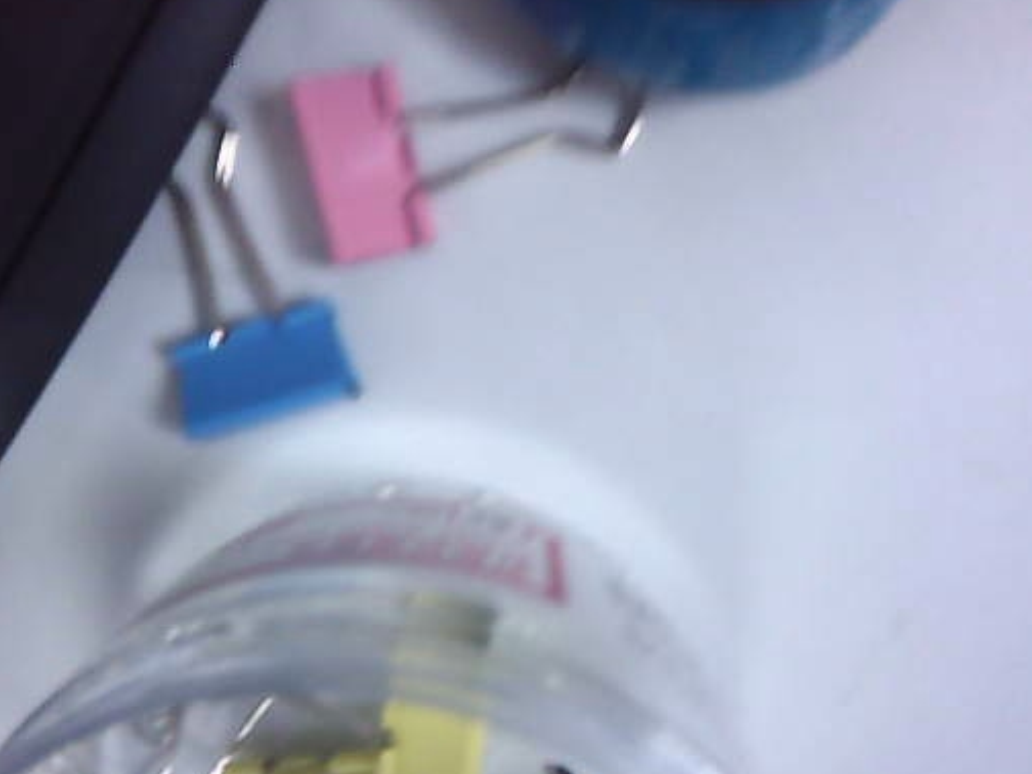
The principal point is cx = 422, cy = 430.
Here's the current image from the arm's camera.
Could you estimate the x, y, z coordinates of the pink clip relative to the camera? I'd like them in cm, and the axes are x right, y up, z backward.
Answer:
[-0.6, 3.0, -12.8]
